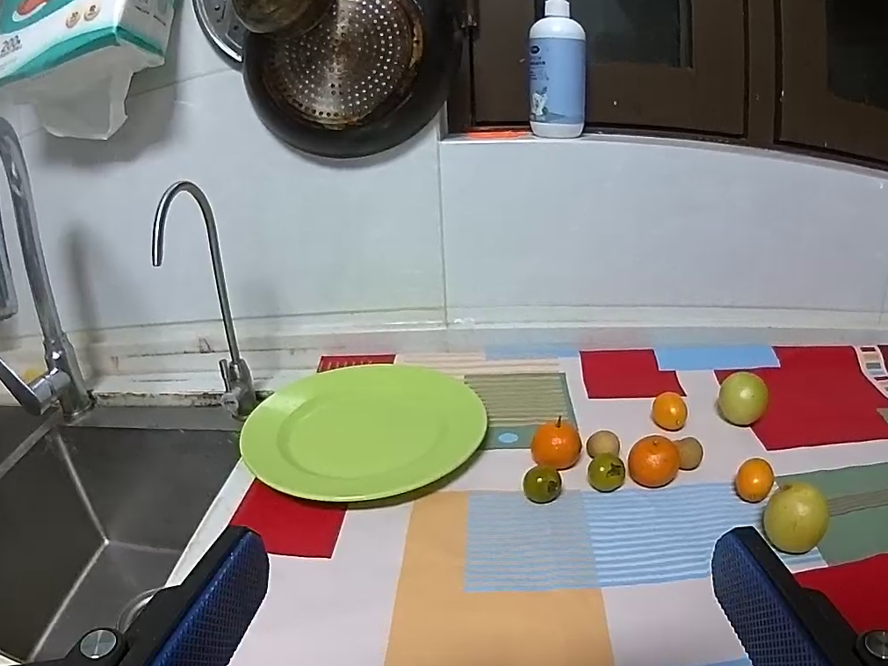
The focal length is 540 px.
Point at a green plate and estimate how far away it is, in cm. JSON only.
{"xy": [364, 436], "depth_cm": 47.0}
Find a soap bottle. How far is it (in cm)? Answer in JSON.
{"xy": [555, 61], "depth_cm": 48.5}
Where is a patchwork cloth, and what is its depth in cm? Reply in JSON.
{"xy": [498, 639], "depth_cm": 28.4}
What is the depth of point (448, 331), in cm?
60.2
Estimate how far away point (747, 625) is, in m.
0.090
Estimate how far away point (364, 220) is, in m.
0.558
